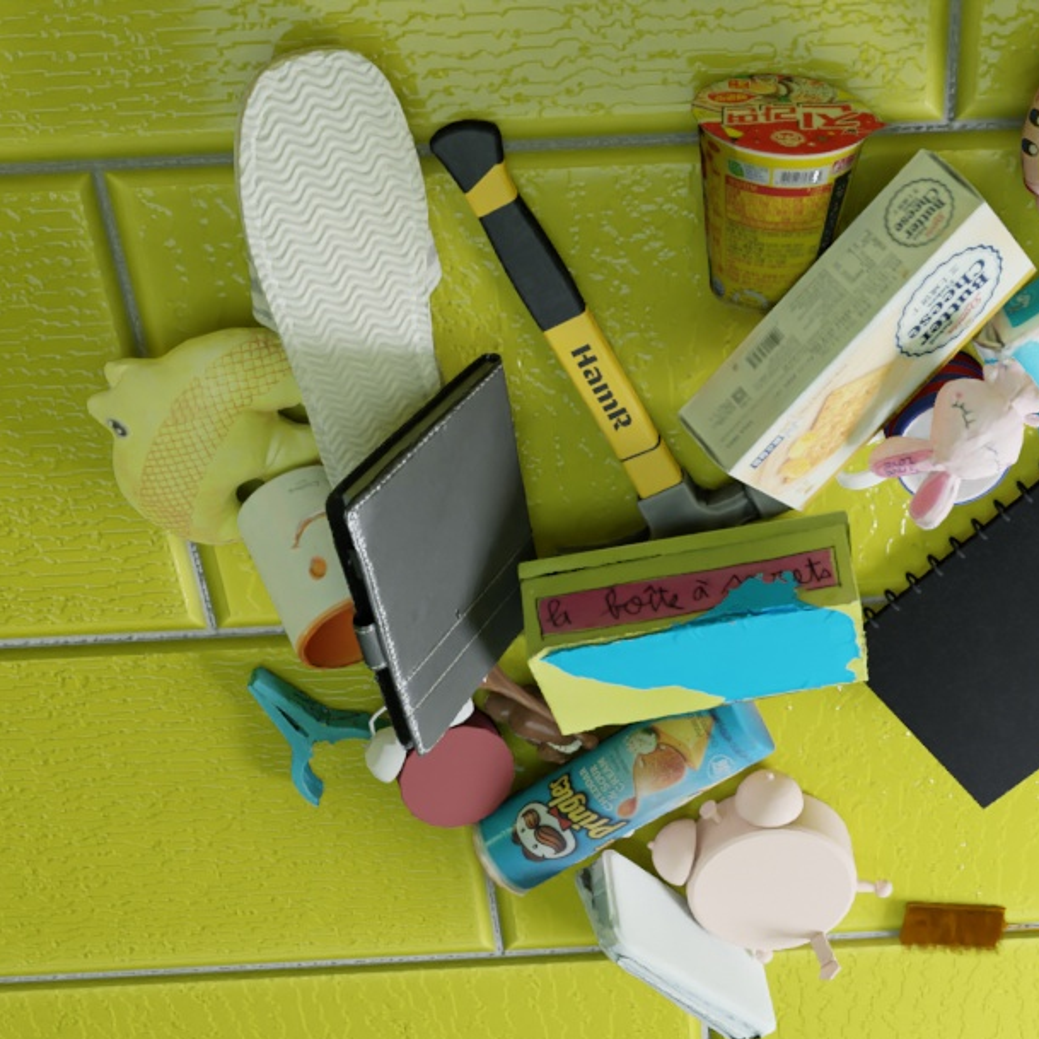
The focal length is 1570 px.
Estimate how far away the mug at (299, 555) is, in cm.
99.8
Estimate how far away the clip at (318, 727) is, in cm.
114.8
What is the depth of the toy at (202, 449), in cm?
98.2
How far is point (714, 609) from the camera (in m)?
1.006
